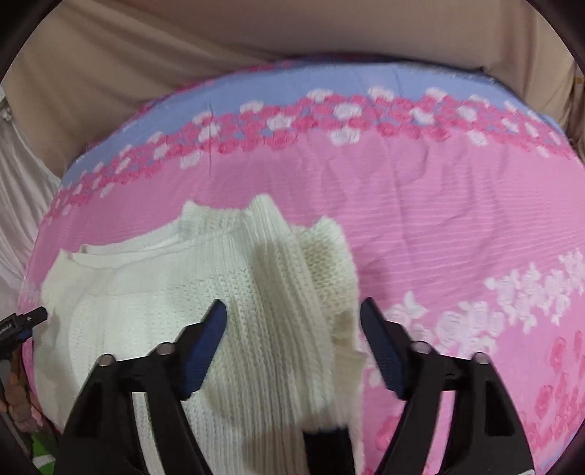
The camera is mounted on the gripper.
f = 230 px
camera-to-pixel 261,270 distance:
12.9 cm
sensor-to-sweater at 175,292 distance:
15.1 cm
estimated depth of the blanket at 438,227:
15.5 cm
real distance pixel 170,225 to the sweater at 175,292:
8.5 cm
real distance the blanket at 438,227 to pixel 242,84:
39.1 cm
distance between pixel 455,110 and pixel 327,125:
19.7 cm
distance camera to pixel 403,360:
6.6 cm
pixel 170,225 z-depth:
20.5 cm
